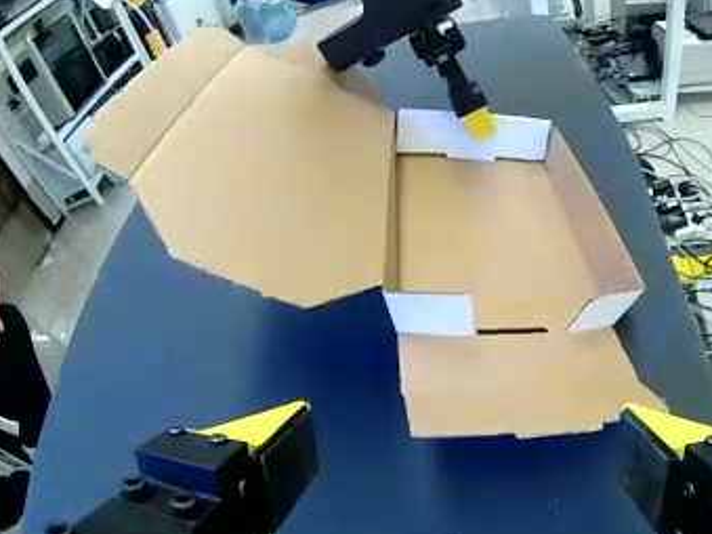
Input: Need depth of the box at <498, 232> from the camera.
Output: It's about 0.307 metres away.
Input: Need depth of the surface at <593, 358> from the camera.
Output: It's about 0.218 metres away.
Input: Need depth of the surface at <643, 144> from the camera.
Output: It's about 1.328 metres away.
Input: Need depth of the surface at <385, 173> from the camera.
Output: It's about 0.282 metres away.
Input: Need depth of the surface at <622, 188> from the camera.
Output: It's about 0.331 metres away.
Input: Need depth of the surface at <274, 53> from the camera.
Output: It's about 0.303 metres away.
